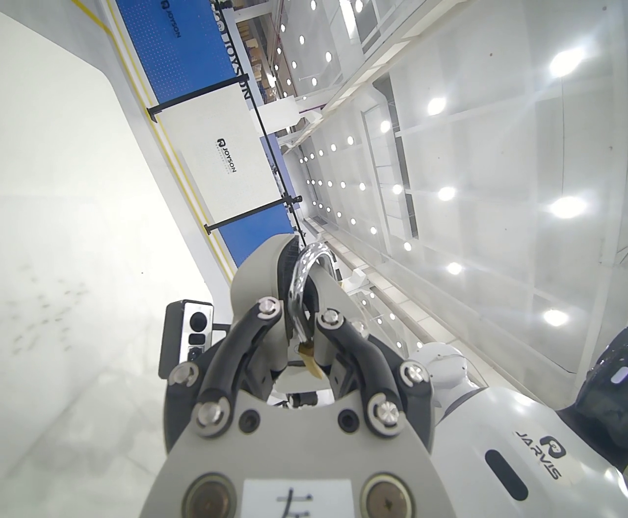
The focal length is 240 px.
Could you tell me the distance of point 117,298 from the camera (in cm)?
31.1

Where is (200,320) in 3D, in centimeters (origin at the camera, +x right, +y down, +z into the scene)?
(-9.3, 5.5, 20.8)

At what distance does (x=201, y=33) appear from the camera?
2291 mm

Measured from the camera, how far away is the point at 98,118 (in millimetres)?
391

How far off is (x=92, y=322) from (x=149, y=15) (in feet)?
11.29

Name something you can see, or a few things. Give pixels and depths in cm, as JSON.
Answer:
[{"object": "bright steel shackle", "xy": [304, 274], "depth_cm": 11.5}]

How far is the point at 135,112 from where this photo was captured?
2.14m

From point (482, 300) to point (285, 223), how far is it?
4062mm

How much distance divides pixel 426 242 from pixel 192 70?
503.8cm

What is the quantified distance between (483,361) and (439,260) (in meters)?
2.27

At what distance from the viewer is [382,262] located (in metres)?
6.92

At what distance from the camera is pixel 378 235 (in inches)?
265.38

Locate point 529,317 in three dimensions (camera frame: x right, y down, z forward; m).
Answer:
(3.720, 0.972, 3.672)

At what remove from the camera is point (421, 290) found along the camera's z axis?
5795 millimetres

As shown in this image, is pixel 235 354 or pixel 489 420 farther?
pixel 489 420

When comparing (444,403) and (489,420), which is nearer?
(489,420)

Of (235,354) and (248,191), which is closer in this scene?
(235,354)

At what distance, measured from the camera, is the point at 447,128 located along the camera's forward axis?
3.74m
